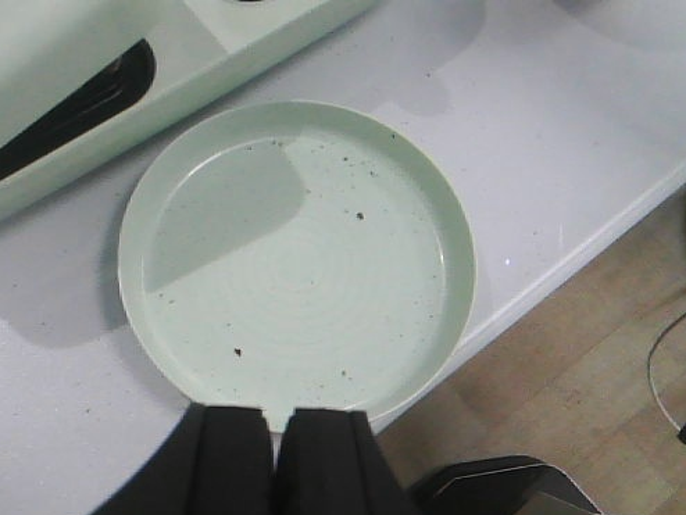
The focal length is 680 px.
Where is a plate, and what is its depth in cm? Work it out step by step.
Location: (297, 257)
Edge pixels: (121, 287), (471, 242)
Apparent size = √((471 - 121)² + (287 - 242)²) = 353 px
Real size ≈ 18.3 cm
Distance from the camera = focal length × real size / apparent size = 680 × 18.3 / 353 = 35.3 cm
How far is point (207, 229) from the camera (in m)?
0.37
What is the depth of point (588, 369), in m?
1.20
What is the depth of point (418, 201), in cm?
37.9
